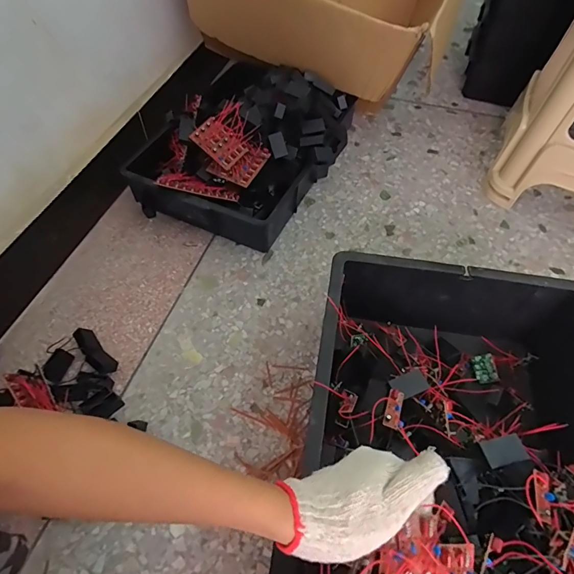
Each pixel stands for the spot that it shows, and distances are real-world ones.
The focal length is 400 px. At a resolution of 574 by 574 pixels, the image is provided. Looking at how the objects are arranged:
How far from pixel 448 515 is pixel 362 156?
838 millimetres

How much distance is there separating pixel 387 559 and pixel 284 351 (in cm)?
40.8

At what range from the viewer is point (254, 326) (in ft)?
2.355

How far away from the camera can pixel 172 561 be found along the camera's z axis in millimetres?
520

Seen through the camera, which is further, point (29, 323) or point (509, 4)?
point (509, 4)

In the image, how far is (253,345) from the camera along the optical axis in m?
0.696

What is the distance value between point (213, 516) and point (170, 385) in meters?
0.395

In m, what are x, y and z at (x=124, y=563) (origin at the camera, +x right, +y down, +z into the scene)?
(-0.211, 0.359, 0.516)

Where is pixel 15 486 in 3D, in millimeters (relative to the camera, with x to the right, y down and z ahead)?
(-158, 116, 231)

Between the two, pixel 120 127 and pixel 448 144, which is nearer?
pixel 120 127

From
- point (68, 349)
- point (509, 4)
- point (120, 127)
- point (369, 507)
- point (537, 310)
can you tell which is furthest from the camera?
point (509, 4)

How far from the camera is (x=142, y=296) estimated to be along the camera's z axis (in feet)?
2.465

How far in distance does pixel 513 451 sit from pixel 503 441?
0.013 m

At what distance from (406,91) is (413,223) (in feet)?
1.779

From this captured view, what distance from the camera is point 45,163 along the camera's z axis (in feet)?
2.274

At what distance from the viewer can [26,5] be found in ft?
1.749

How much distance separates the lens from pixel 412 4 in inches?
44.36

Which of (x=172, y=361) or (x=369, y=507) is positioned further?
(x=172, y=361)

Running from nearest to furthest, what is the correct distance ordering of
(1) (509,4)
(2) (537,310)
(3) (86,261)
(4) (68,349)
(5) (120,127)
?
(2) (537,310)
(4) (68,349)
(3) (86,261)
(5) (120,127)
(1) (509,4)

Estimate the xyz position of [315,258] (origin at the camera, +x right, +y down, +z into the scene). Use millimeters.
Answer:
(58, -58, 810)

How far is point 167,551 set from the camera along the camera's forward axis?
1.725ft

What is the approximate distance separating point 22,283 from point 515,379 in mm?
851

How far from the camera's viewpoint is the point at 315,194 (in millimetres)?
915
